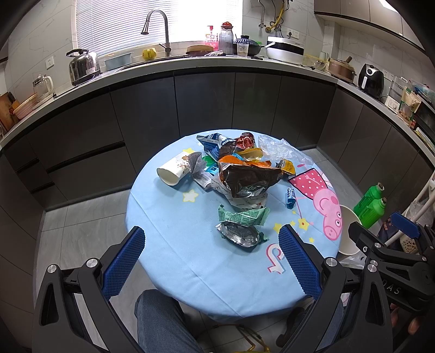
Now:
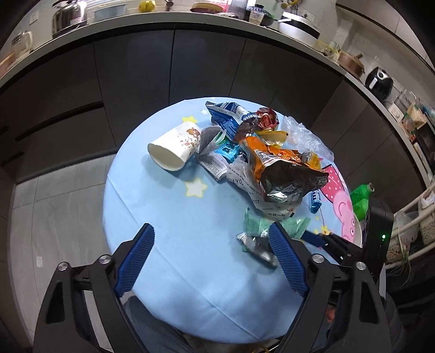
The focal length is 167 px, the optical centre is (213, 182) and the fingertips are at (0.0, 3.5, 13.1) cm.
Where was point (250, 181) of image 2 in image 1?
[224, 185]
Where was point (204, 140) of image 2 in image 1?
[192, 162]
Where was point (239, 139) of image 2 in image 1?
[219, 159]
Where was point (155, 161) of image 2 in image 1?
[162, 180]
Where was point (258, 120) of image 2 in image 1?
[238, 143]
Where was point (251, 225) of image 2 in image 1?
[221, 215]
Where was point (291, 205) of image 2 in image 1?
[258, 199]
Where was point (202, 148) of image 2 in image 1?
[192, 168]
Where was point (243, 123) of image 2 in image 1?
[222, 147]
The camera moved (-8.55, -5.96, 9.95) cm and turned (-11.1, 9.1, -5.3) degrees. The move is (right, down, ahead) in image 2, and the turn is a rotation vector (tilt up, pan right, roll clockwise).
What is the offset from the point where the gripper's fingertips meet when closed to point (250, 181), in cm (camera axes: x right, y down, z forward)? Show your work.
Match in image 1: (224, 185)
Lens distortion: small
Without the rotation = (224, 185) rotated by (11.1, -9.1, 5.3) degrees = (199, 152)
Shift in x = 199 - 250 = -51 px
Pixels from centre = 199 - 213 = -14 px
Depth = (focal length * move right - pixels from centre * move ahead) / shift = (167 * (-8.55) - (-14) * 9.95) / (-51) = (-1427.85 - (-139.3)) / (-51) = -1288.55 / (-51) = 25.3 cm
Right of the camera ~ 5.7 cm
Down from the camera ~ -0.3 cm
From the fingertips = (right, down, depth) - fingertips = (5.7, -0.3, 25.3) - (0.0, 3.5, 13.1) = (5.7, -3.8, 12.2) cm
Between the fingers? no
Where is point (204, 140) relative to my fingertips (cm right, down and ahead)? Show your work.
Match in image 1: (192, 162)
Lens distortion: small
Without the rotation = (192, 162) rotated by (11.1, -9.1, 5.3) degrees = (166, 123)
Shift in x = 166 - 204 = -38 px
Pixels from centre = 166 - 213 = -47 px
Depth = (focal length * move right - pixels from centre * move ahead) / shift = (167 * (-8.55) - (-47) * 9.95) / (-38) = (-1427.85 - (-467.65)) / (-38) = -960.2 / (-38) = 25.3 cm
Right of the camera ~ -1.3 cm
Down from the camera ~ -6.5 cm
From the fingertips = (right, down, depth) - fingertips = (-1.3, -6.5, 25.3) - (0.0, 3.5, 13.1) = (-1.3, -10.0, 12.2) cm
Between the fingers? no
